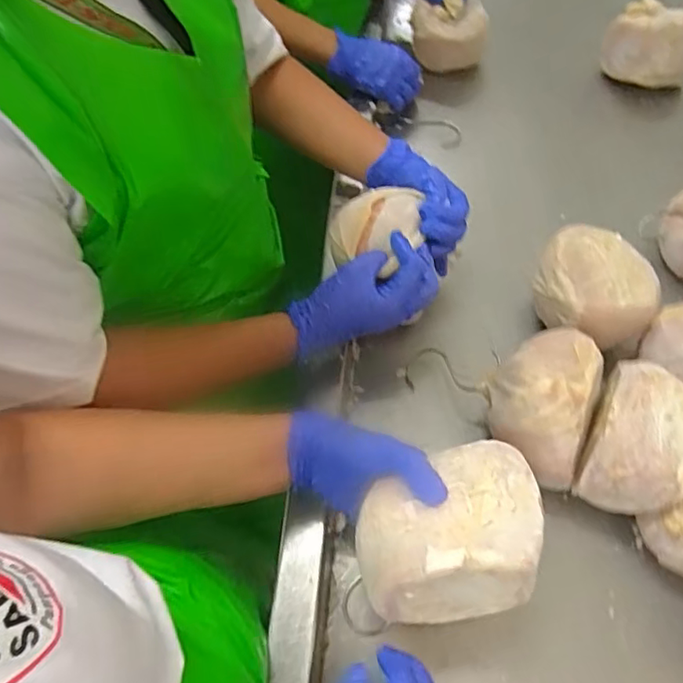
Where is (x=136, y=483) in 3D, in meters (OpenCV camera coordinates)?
(-0.132, 0.092, 0.404)

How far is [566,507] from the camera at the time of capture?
0.539m

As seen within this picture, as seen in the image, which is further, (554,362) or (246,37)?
(246,37)

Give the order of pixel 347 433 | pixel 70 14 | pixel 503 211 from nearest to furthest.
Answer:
pixel 70 14 < pixel 347 433 < pixel 503 211

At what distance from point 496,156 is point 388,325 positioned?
1.406 feet

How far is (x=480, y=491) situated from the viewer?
15.48 inches

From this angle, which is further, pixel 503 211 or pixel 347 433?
pixel 503 211

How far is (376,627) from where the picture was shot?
501 millimetres

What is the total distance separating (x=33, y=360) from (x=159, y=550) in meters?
0.158

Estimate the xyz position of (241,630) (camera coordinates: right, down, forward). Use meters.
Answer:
(-0.069, 0.207, 0.441)

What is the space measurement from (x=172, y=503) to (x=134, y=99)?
275 millimetres

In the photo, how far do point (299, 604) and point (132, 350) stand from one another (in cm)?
23.9

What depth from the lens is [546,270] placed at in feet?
1.938

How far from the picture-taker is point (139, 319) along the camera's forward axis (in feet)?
1.691

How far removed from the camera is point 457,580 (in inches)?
14.98

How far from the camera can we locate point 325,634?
1.639 ft

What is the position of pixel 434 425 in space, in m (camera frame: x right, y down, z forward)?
(0.103, 0.090, 0.622)

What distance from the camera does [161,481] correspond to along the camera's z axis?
1.343 feet

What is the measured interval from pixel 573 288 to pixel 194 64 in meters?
0.393

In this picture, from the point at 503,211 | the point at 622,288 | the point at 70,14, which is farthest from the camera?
the point at 503,211

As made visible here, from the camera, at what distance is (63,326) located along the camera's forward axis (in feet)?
1.318

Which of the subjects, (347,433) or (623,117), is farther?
(623,117)

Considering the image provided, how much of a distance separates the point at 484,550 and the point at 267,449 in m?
0.167
